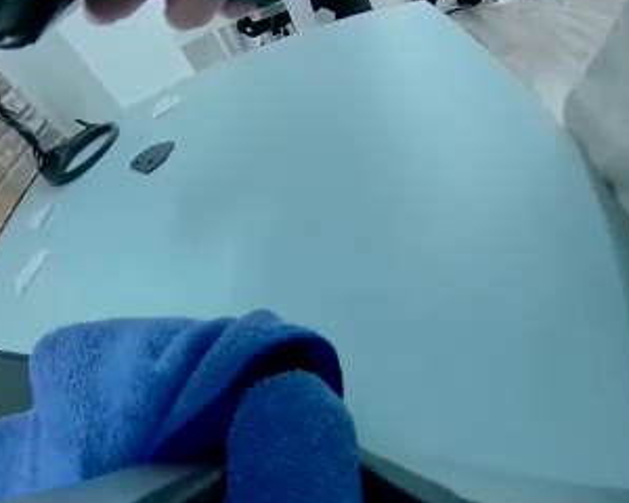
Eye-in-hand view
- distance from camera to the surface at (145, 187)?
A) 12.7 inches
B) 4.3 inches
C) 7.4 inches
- A)
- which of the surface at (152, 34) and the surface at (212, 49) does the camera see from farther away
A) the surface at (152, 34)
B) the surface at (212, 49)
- B)
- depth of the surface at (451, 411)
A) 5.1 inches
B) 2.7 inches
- A)
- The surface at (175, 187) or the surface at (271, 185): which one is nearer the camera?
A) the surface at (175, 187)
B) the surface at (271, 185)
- B)
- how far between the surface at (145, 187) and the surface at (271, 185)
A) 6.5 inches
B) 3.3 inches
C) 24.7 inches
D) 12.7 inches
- A)
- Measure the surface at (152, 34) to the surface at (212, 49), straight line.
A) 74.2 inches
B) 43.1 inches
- B)
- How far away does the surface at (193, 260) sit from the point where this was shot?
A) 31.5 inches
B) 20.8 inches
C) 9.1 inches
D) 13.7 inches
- C)
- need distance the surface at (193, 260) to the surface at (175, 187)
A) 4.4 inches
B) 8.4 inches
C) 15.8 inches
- A)
